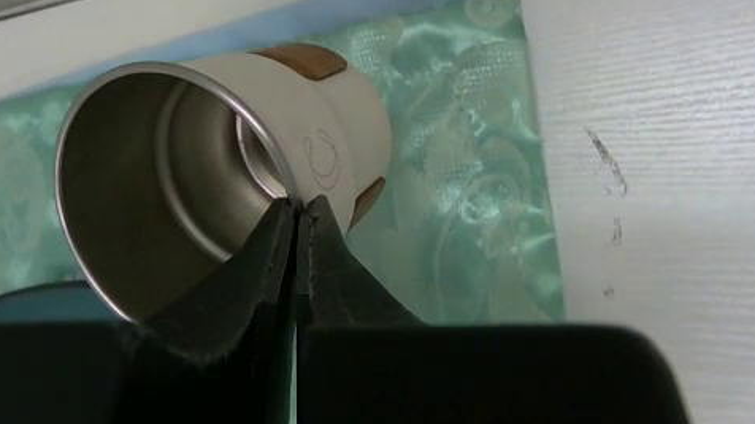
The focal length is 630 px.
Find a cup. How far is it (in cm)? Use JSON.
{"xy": [175, 156], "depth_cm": 19.8}
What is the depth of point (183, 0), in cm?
34.5
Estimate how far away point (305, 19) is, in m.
0.29
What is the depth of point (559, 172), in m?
0.24
